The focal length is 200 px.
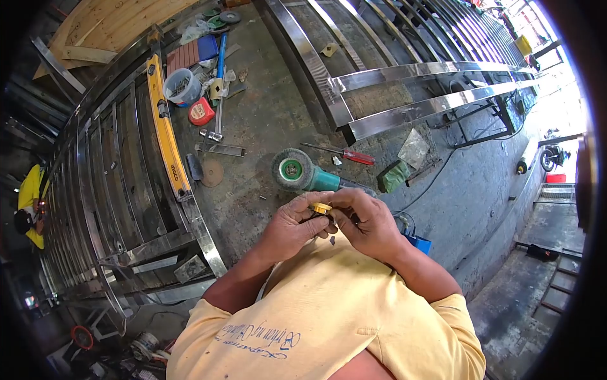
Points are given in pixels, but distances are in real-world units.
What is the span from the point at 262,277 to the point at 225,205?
0.29 m

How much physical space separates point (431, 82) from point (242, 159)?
1.71 metres

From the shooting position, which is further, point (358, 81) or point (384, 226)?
point (358, 81)

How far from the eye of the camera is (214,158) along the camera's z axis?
54.6cm

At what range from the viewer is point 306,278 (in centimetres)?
26.5

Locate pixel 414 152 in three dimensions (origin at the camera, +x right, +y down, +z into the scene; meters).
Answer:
(0.370, -0.119, 0.567)

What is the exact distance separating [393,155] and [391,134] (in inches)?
2.70

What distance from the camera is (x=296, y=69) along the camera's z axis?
21.65 inches

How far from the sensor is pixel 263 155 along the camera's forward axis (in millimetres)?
553

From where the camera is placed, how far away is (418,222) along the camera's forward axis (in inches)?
52.50

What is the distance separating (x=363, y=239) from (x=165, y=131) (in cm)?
58.0

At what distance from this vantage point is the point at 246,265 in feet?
0.98

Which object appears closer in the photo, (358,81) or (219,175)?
(358,81)

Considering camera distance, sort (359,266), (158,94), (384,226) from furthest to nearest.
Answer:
(158,94)
(359,266)
(384,226)

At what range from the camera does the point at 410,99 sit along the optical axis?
0.57m

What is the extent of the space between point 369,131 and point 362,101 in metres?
0.16

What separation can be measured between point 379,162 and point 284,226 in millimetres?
406

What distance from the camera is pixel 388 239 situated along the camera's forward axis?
0.845ft

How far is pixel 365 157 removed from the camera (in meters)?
0.55

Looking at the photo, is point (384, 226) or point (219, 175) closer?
point (384, 226)

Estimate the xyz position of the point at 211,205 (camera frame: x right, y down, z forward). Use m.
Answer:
(-0.274, 0.047, 0.544)

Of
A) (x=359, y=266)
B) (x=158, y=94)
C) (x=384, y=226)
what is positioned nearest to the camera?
(x=384, y=226)

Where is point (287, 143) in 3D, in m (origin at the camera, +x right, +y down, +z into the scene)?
(-0.045, -0.133, 0.553)
